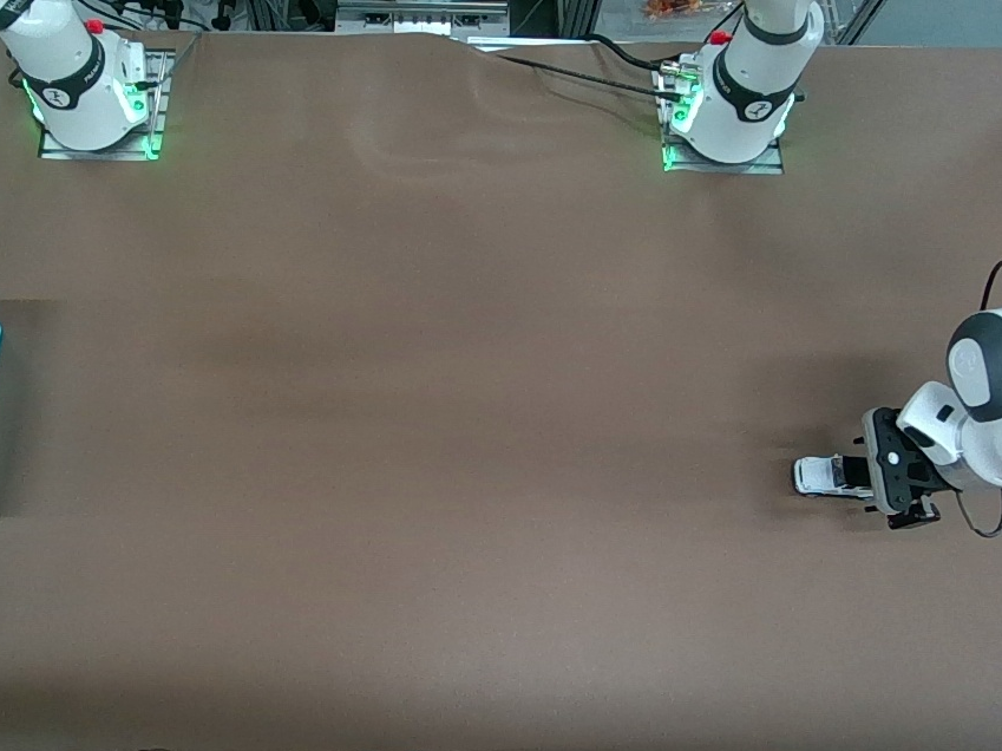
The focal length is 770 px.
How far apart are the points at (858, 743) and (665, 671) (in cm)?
25.1
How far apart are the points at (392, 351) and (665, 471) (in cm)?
42.7
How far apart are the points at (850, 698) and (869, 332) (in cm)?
53.0
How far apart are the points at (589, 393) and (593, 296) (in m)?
0.157
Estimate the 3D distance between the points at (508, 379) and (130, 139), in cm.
73.8
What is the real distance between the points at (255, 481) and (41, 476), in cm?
30.1
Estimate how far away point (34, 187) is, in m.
1.234
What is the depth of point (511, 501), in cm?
107.1
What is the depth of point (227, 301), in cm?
116.8
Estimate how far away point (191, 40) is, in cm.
131.9
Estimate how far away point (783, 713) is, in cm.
98.4
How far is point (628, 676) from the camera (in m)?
0.998
